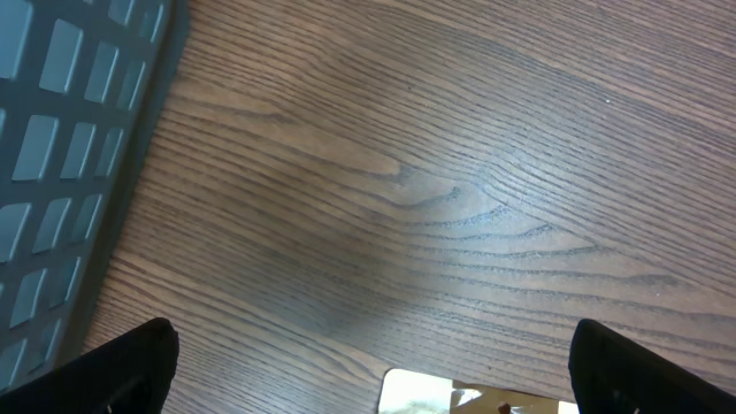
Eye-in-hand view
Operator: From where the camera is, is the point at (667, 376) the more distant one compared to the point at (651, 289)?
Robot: nope
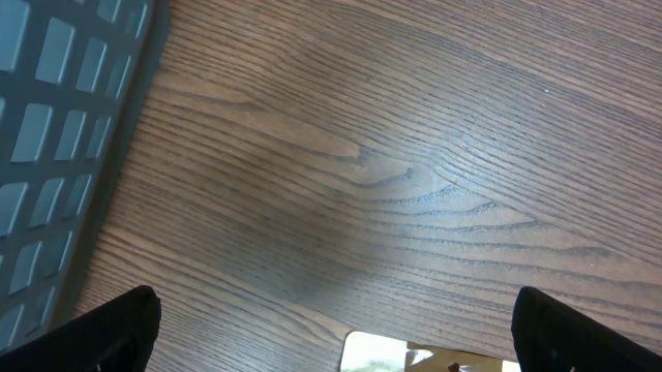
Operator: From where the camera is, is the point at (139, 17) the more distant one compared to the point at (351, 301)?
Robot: nope
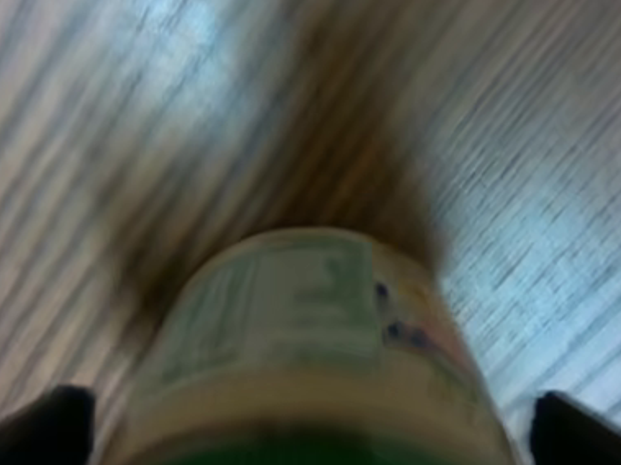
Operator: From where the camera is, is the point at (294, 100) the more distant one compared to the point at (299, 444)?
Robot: yep
